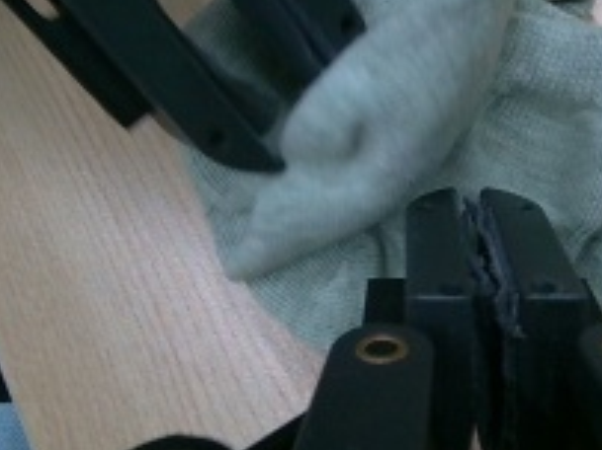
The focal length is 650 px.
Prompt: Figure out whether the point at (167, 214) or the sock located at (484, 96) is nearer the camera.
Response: sock located at (484, 96)

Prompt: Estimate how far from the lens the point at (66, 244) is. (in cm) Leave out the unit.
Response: 15.0

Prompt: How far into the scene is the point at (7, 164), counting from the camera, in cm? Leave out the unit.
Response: 16.4

